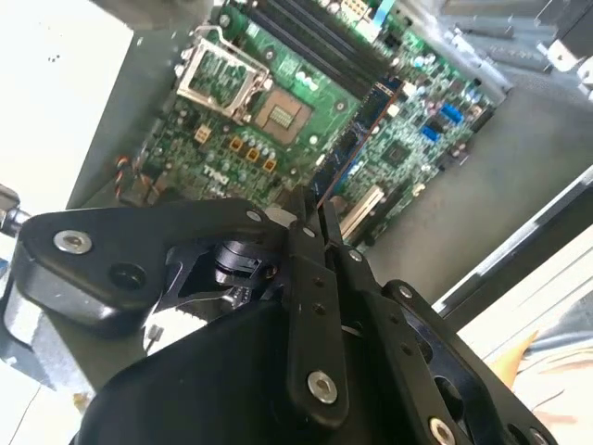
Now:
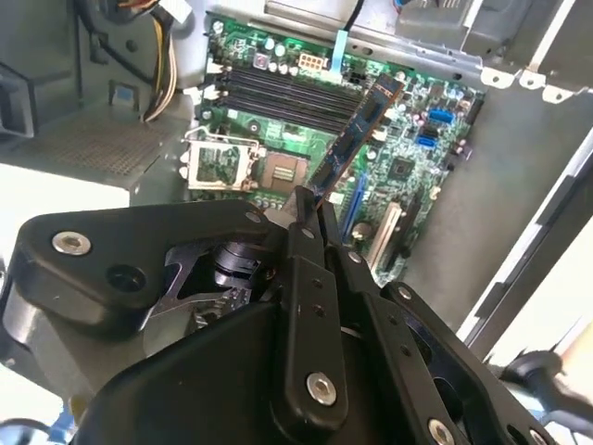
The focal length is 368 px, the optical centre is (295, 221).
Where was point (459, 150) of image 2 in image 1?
[455, 154]
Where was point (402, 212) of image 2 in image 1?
[382, 198]
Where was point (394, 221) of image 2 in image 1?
[372, 204]
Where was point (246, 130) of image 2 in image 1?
[259, 55]
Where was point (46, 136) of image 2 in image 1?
out of view
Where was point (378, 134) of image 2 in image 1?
[392, 109]
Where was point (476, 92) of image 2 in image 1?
[489, 103]
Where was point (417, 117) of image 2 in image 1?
[431, 105]
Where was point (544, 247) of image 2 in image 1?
[532, 248]
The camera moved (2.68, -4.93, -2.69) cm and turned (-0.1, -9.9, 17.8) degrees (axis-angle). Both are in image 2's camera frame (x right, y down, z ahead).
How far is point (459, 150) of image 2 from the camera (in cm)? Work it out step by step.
Match in image 1: (455, 154)
Lens distortion: small
Without the rotation = (455, 154) rotated by (0.1, 9.9, -17.8) degrees = (504, 87)
Shift in y = 87 − 150 = -63 px
Pixels from centre = 87 − 221 = -134 px
Depth = (focal length × move down − pixels from centre × move ahead) / shift = (368 × (-4.93) − (-134) × (-2.69)) / (-63) = (-1814.24 − 360.46) / (-63) = -2174.7 / (-63) = 34.5 cm
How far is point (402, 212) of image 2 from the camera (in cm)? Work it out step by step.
Match in image 1: (382, 198)
Lens distortion: small
Without the rotation = (382, 198) rotated by (0.1, 9.9, -17.8) degrees = (439, 159)
Shift in y = 159 − 212 = -53 px
Pixels from centre = 159 − 221 = -62 px
Depth = (focal length × move down − pixels from centre × move ahead) / shift = (368 × (-4.93) − (-62) × (-2.69)) / (-53) = (-1814.24 − 166.78) / (-53) = -1981.02 / (-53) = 37.4 cm
